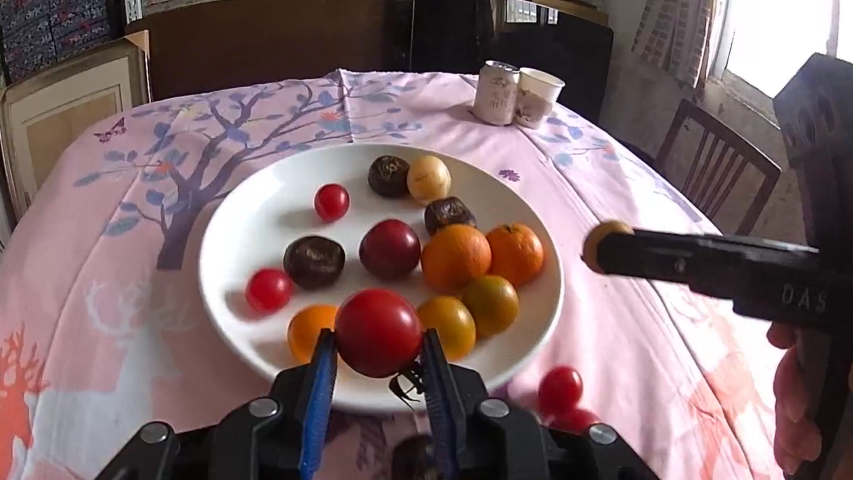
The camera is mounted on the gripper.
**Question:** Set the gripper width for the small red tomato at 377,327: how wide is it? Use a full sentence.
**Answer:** Measured across, the small red tomato at 377,327 comes to 2.8 cm.

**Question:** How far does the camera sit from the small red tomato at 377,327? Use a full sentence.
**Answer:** Judging by eye, the small red tomato at 377,327 is 10.9 cm from the camera.

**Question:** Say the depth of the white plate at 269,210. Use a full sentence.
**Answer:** From the viewpoint of this photo, the white plate at 269,210 is 28.7 cm away.

